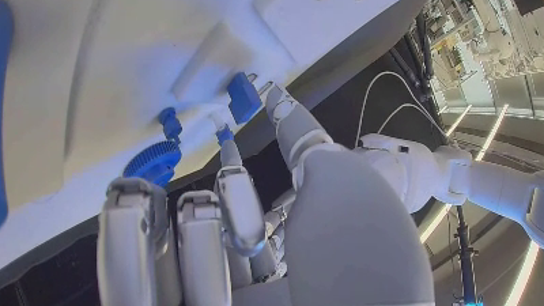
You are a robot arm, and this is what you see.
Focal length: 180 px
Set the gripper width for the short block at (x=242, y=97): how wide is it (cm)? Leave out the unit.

2.4

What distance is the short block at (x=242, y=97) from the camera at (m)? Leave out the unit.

0.126

